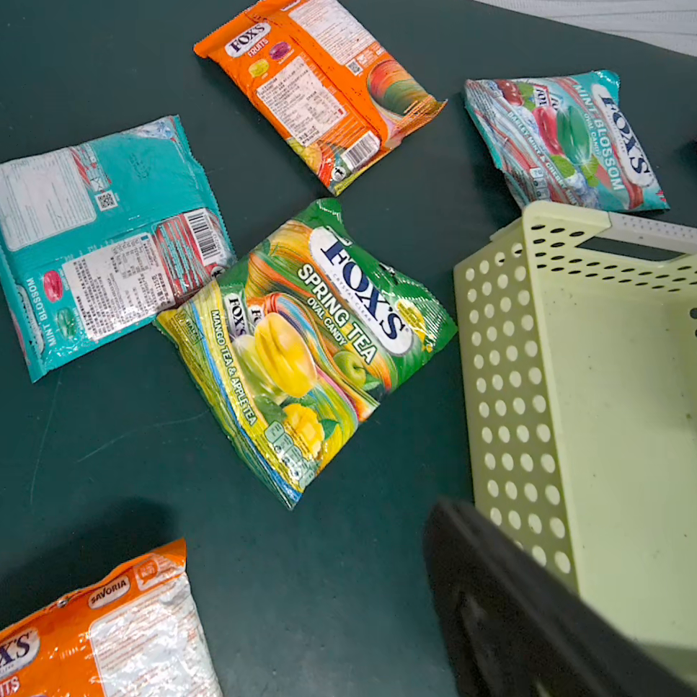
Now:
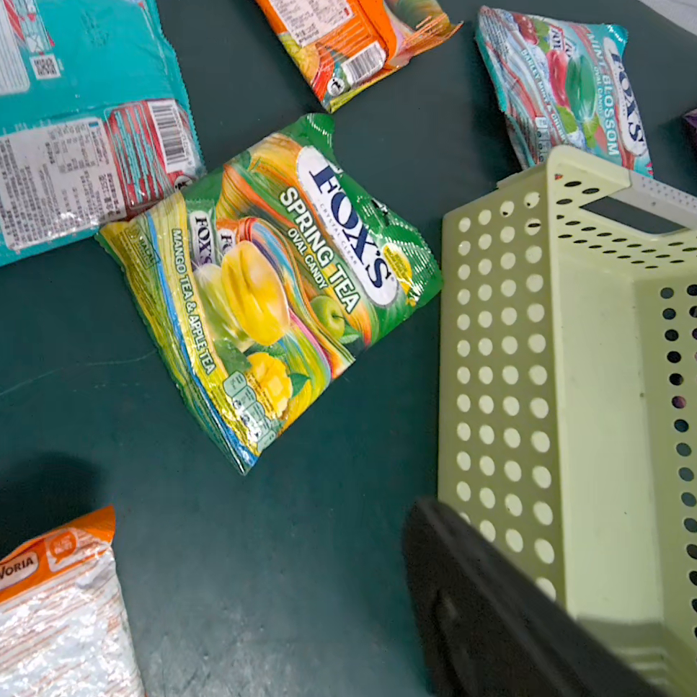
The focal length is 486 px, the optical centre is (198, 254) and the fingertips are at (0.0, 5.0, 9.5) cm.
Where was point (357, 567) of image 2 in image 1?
[405, 592]
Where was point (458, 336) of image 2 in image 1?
[476, 375]
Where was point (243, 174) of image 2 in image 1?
[264, 258]
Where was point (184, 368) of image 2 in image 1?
[232, 422]
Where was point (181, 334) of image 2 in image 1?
[227, 394]
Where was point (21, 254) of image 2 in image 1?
[99, 343]
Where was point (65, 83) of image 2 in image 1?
[122, 210]
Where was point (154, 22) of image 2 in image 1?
[185, 149]
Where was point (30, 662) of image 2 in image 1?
[129, 663]
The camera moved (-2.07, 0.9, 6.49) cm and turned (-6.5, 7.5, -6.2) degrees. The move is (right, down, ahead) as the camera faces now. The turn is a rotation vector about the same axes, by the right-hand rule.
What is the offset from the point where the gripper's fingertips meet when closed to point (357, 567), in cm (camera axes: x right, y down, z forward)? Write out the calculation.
Same point in image 1: (405, 592)
Lens distortion: small
With the camera's turn undone = (405, 592) rotated by (6.5, -7.5, 6.2) degrees = (292, 519)
Disparity in x = 292 - 357 = -65 px
Pixels from centre = 292 - 198 = 94 px
Depth = (focal length * move right - pixels from centre * move ahead) / disparity = (486 * (-2.07) - 94 * 6.49) / (-65) = (-1006.02 - 610.06) / (-65) = -1616.08 / (-65) = 24.9 cm
Right of the camera ~ 8.2 cm
Down from the camera ~ 15.1 cm
From the fingertips = (right, down, depth) - fingertips = (8.2, 15.1, 24.9) - (0.0, 5.0, 9.5) = (8.2, 10.1, 15.4) cm
Between the fingers? no
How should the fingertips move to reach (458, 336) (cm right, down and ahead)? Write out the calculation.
Same point in image 1: (476, 375)
Lens distortion: small
With the camera's turn undone = (476, 375) rotated by (6.5, -7.5, 6.2) degrees = (382, 336)
Disparity in x = 382 - 458 = -76 px
Pixels from centre = 382 - 198 = 184 px
Depth = (focal length * move right - pixels from centre * move ahead) / disparity = (486 * (-2.07) - 184 * 6.49) / (-76) = (-1006.02 - 1194.16) / (-76) = -2200.18 / (-76) = 28.9 cm
Right of the camera ~ 15.5 cm
Down from the camera ~ 4.6 cm
From the fingertips = (right, down, depth) - fingertips = (15.5, 4.6, 28.9) - (0.0, 5.0, 9.5) = (15.5, -0.4, 19.4) cm
Between the fingers? no
